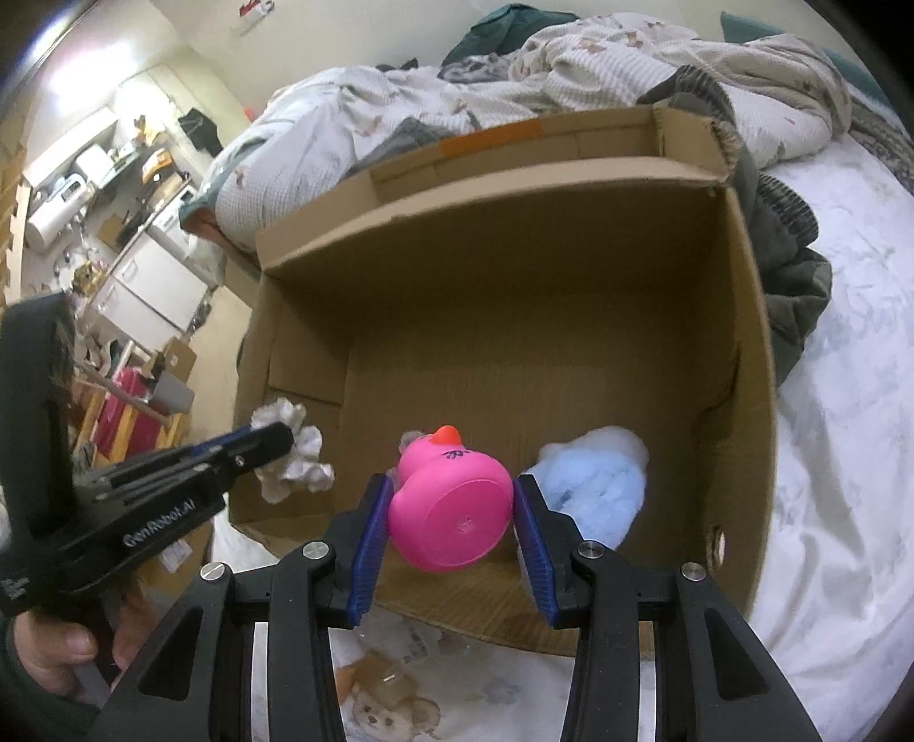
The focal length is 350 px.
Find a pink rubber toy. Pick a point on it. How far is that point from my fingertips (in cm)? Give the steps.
Where the fingertips would meet: pixel (457, 492), depth ≈ 12.9 cm
Pink rubber toy: pixel (449, 513), depth ≈ 10.2 cm
Ahead = object depth - fingertip depth = 10.2 - 12.9 = -2.7 cm
Right of the fingertips ≈ -0.3 cm
Down from the fingertips ≈ -0.1 cm
Total distance = √(ahead² + right² + down²) = √((-2.7)² + (-0.3)² + (-0.1)²) = 2.7 cm
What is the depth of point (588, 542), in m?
0.078
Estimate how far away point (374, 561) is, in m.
0.085
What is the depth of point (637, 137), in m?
0.205
